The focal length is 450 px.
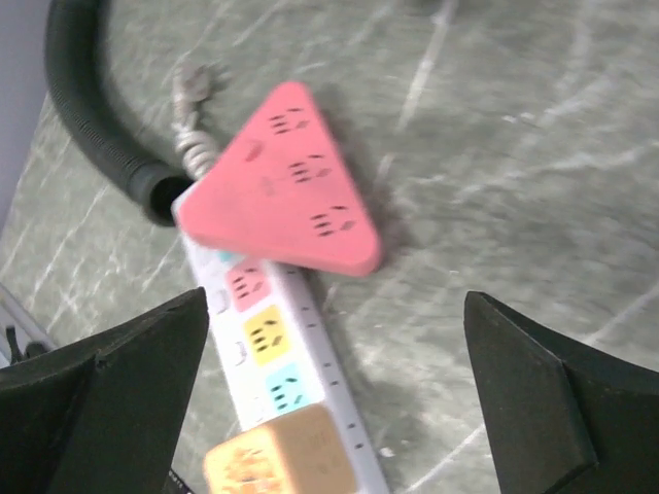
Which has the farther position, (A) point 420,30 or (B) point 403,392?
(A) point 420,30

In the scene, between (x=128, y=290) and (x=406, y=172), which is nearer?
(x=406, y=172)

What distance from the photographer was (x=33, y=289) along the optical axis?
0.557 m

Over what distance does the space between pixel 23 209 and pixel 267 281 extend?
44.9 centimetres

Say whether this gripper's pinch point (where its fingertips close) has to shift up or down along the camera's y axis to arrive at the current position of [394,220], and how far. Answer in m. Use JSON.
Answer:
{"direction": "up", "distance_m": 0.036}

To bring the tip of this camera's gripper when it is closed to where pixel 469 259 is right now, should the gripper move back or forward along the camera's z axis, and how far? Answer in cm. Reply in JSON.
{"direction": "forward", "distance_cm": 12.5}

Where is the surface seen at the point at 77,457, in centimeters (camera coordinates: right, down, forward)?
(-4.5, 3.8, 8.3)

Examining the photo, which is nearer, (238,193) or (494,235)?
(494,235)

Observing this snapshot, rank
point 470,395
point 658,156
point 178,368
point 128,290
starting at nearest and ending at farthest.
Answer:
point 178,368, point 658,156, point 470,395, point 128,290

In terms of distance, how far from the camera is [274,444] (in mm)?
234

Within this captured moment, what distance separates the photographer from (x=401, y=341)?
11.55 inches

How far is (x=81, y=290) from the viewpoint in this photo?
1.643 feet

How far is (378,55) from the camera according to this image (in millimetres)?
326

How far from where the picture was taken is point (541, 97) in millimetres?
261

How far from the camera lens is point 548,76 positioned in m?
0.260

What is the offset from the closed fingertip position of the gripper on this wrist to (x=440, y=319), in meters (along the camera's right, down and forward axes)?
(0.068, 0.028, 0.131)

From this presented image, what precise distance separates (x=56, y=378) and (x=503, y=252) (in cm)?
24.0

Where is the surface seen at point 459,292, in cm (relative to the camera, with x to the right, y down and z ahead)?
(8.2, 2.9, 27.6)

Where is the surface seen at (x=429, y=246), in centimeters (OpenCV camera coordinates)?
(6.6, 0.0, 28.9)

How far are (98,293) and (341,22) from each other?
1.196ft

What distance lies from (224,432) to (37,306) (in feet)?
1.076

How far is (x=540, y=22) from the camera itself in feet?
0.871

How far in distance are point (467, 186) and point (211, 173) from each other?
0.563 ft

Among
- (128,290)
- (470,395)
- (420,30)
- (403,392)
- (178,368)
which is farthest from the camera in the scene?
(128,290)

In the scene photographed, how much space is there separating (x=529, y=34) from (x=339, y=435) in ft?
0.900

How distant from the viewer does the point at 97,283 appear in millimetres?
486

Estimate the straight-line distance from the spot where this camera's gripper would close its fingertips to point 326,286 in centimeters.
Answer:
18.0
